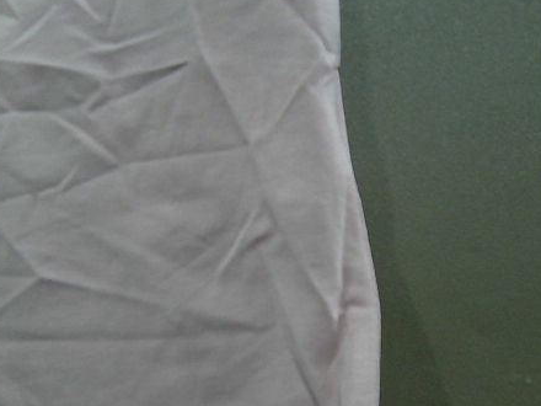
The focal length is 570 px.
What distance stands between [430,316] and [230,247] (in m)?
0.06

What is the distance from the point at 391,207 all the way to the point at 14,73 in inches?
4.72

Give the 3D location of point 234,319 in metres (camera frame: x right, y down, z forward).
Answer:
(-0.010, 0.033, 0.162)

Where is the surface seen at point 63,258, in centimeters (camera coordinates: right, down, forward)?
(-6.1, 1.7, 17.1)

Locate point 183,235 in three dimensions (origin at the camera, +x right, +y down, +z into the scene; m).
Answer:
(-0.025, 0.010, 0.166)

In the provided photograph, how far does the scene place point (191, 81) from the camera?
0.561 ft

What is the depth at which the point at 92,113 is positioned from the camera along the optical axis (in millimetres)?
174

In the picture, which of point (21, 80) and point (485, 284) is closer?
point (485, 284)

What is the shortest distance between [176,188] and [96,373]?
59 mm

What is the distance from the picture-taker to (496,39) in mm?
160

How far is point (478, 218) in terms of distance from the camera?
155mm

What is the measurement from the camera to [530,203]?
0.15 m

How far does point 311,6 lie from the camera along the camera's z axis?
168mm

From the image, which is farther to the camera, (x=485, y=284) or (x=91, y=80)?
(x=91, y=80)

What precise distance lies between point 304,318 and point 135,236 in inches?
2.15

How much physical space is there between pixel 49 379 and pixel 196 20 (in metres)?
0.11

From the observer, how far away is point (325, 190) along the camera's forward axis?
0.16 meters

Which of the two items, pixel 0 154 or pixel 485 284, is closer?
pixel 485 284

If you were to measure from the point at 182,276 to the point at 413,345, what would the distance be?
0.07 metres

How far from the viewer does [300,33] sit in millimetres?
168

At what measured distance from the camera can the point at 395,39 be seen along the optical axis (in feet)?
0.54
